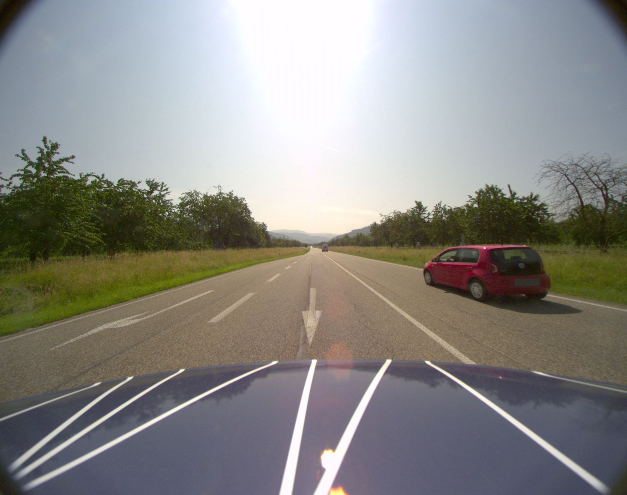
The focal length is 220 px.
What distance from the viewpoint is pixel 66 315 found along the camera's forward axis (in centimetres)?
608

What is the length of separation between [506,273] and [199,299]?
29.1ft

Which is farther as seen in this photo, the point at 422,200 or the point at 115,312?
the point at 422,200

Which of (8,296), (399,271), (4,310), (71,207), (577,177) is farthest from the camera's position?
(577,177)

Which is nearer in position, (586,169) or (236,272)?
(236,272)

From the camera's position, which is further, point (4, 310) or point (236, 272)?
point (236, 272)

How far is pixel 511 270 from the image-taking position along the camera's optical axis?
186 inches

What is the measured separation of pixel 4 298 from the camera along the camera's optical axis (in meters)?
7.09

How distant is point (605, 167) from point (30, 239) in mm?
48315

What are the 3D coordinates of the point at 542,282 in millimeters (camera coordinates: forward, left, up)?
(4073, -4222, -597)

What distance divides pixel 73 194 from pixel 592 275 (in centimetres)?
2338

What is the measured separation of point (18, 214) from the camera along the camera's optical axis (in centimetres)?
1328

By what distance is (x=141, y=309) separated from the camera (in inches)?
261

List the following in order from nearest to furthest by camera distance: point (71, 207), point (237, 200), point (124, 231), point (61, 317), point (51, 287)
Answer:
point (61, 317), point (51, 287), point (71, 207), point (124, 231), point (237, 200)

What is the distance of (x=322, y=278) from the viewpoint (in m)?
11.7

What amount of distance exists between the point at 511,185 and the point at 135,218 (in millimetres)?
44423

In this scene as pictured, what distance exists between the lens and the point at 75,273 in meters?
9.34

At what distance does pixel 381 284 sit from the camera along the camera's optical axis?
9.34 m

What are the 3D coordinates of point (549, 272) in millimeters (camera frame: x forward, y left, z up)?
(5251, -5594, -528)

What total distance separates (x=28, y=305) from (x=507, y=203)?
34139 mm

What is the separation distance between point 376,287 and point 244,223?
3243 centimetres

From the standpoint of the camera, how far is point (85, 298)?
25.9 feet

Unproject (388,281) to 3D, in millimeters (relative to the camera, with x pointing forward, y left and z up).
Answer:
(10178, -3394, -1468)
